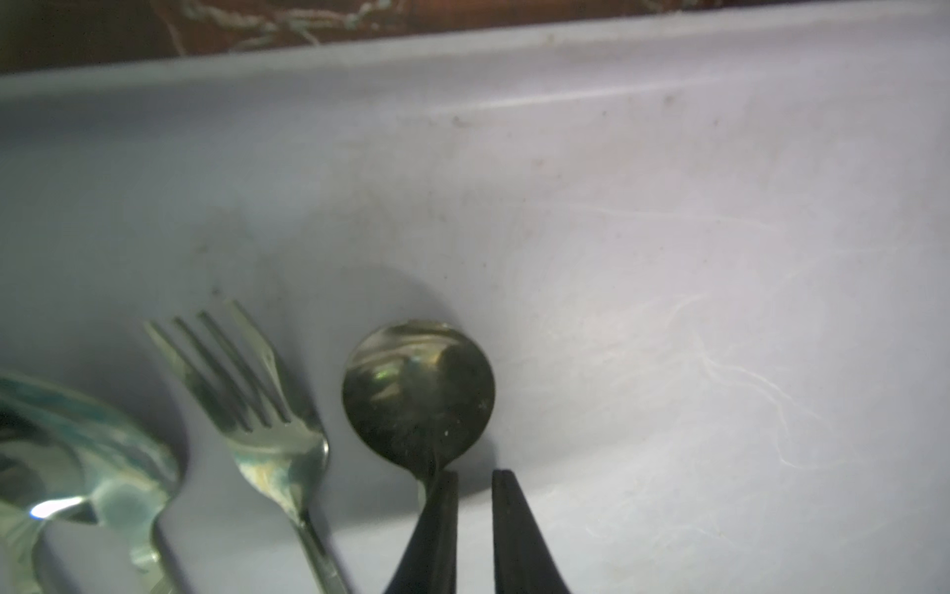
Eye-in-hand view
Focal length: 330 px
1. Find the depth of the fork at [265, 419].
0.085 m.
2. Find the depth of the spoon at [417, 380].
0.083 m.
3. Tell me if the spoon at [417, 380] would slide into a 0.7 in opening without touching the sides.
Nope.
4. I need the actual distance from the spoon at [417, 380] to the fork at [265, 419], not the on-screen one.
0.041 m.
